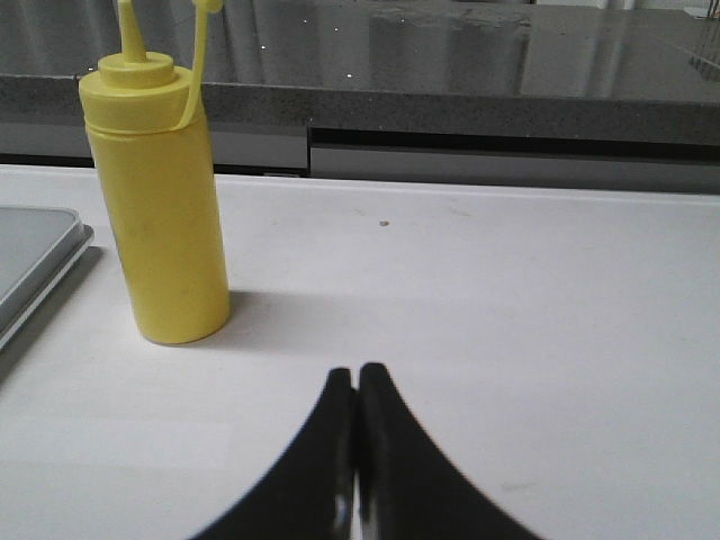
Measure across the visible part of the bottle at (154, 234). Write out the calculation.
Actual span ≈ 17.5 cm
Opposite edges: (150, 52), (157, 342)
Apparent span = √((157 − 150)² + (342 − 52)²) = 290 px
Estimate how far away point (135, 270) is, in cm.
33.0
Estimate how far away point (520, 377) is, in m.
0.342
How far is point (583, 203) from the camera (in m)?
0.546
